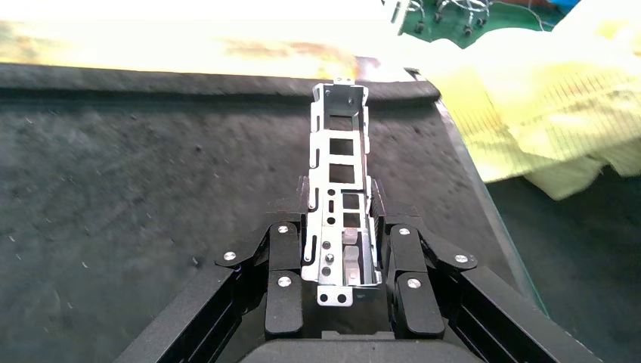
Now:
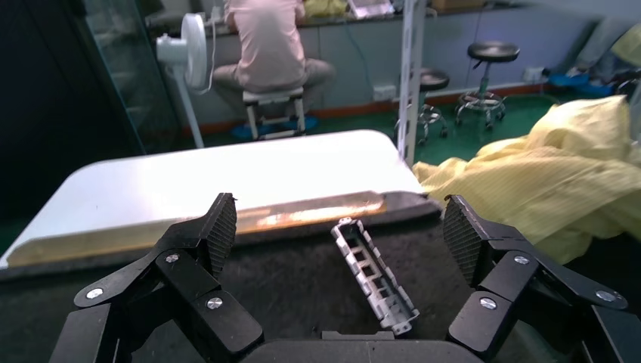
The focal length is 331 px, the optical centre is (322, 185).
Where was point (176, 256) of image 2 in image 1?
on the gripper
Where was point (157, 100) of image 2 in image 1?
out of view
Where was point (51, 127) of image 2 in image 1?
out of view
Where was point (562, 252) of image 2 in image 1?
[568, 185]
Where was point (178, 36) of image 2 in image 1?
out of view
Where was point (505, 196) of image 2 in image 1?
[522, 96]
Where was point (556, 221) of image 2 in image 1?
[582, 143]
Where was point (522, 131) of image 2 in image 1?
hidden
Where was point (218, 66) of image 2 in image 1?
out of view
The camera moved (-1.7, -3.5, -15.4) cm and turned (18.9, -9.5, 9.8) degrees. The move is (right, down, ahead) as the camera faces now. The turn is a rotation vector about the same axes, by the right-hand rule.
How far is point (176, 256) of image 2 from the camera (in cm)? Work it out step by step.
Same point in image 1: it moves with the camera, so can't triangulate
Depth by eye ≈ 10.2 cm
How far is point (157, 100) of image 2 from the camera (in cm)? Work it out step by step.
Same point in image 1: out of view, so can't triangulate
Depth by eye ≈ 202.3 cm
